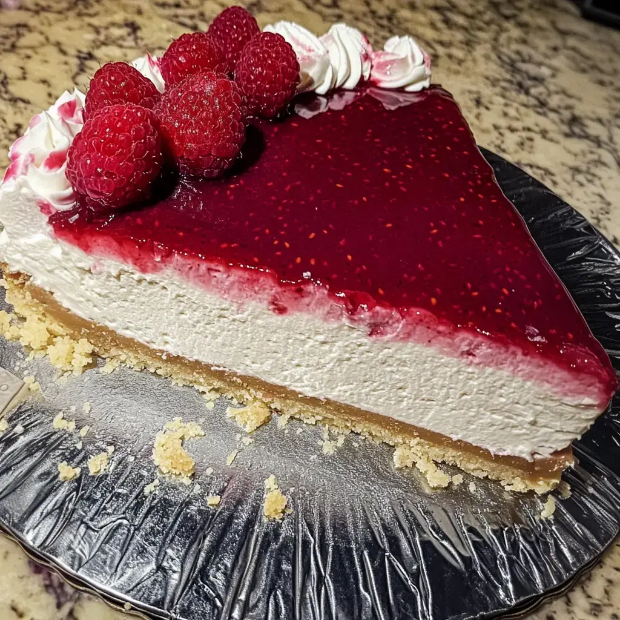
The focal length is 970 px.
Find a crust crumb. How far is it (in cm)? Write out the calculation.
Pixel: (175, 448)
Endpoints: (172, 474), (180, 418)
Size in the image = √((180 - 172)² + (474 - 418)²) = 57 px
Real size ≈ 1.2 cm
Distance from the camera = focal length × real size / size in the image = 970 × 1.2 / 57 = 20.4 cm
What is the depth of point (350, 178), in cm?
21.6
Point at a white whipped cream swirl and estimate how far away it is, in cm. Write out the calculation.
Pixel: (307, 57)
Endpoints: (284, 21), (329, 89)
Size in the image = √((329 - 284)² + (89 - 21)²) = 82 px
Real size ≈ 2.0 cm
Distance from the camera = focal length × real size / size in the image = 970 × 2.0 / 82 = 23.7 cm
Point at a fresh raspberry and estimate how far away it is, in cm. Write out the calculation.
Pixel: (114, 157)
Endpoints: (88, 205), (142, 107)
Size in the image = √((142 - 88)² + (205 - 107)²) = 112 px
Real size ≈ 2.2 cm
Distance from the camera = focal length × real size / size in the image = 970 × 2.2 / 112 = 19.1 cm
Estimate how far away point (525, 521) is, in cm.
21.0
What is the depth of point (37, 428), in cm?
21.0
